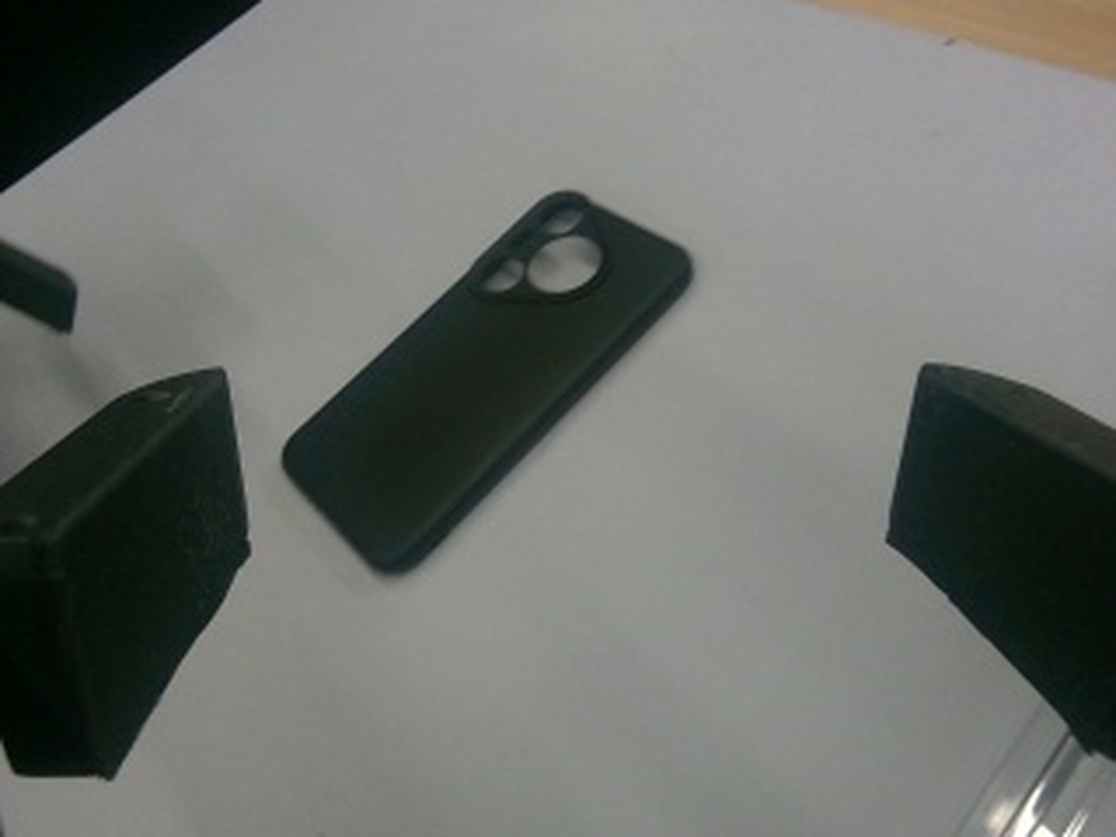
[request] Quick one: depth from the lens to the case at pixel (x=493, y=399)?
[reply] Estimated at 27 cm.
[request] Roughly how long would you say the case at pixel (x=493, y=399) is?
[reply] I make the case at pixel (x=493, y=399) about 16 cm.
